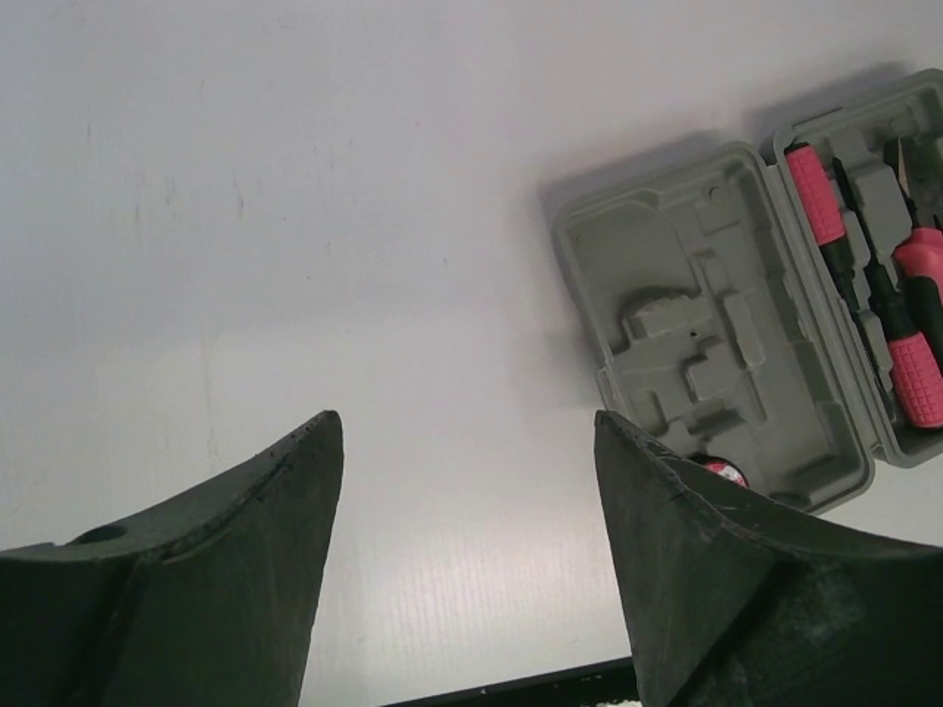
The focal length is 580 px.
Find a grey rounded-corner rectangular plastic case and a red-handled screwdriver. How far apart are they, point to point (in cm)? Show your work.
Grey rounded-corner rectangular plastic case: pixel (718, 323), depth ≈ 31.1 cm
Red-handled screwdriver: pixel (915, 374), depth ≈ 31.4 cm
Difference in the image plane ≈ 11.5 cm
Depth difference = 31.4 − 31.1 = 0.3 cm
Straight-line distance = √(difference in the image plane² + depth difference²) = √(11.5² + 0.3²) = 11.5 cm
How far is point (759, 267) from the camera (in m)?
0.317
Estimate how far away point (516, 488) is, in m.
0.304
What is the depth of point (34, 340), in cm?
27.0
